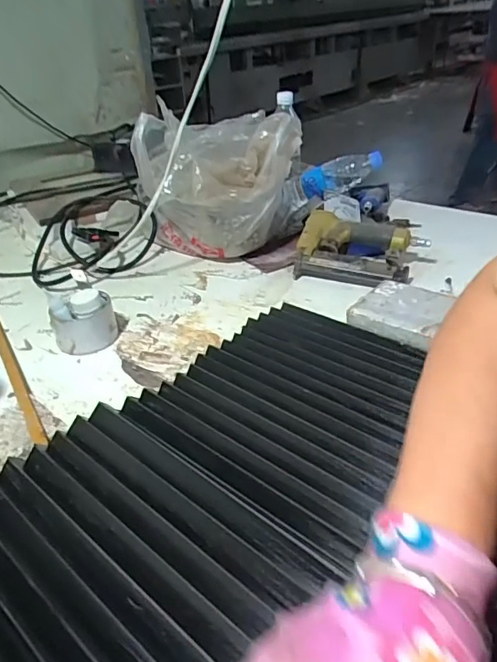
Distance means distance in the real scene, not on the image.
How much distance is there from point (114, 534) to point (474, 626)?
0.866 ft

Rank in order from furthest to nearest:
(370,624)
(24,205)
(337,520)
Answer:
(24,205), (337,520), (370,624)

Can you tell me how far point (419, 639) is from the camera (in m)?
0.207

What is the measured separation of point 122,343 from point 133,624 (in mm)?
442

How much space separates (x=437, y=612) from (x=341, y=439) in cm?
25.1

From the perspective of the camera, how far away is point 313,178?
1082 mm

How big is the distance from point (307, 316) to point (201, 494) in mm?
312

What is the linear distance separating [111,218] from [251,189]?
0.338 m

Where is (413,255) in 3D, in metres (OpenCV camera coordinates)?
(0.286, -0.131, 0.883)

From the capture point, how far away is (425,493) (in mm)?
258

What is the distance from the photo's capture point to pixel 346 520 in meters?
0.393

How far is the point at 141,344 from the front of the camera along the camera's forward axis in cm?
71.4

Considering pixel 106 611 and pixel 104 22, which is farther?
pixel 104 22

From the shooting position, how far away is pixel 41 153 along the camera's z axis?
1317 mm

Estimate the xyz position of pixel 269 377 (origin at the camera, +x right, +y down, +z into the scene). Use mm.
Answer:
(23, 51, 555)

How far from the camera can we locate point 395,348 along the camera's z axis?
1.914 ft

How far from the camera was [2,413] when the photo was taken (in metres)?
0.583

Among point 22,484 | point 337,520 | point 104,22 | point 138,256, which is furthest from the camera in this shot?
point 104,22

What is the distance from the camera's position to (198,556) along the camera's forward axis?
364 mm

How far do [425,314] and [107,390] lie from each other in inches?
15.71

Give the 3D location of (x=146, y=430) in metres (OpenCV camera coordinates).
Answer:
(-0.098, 0.096, 0.488)

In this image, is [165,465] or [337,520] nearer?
[337,520]

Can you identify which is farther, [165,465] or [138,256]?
[138,256]
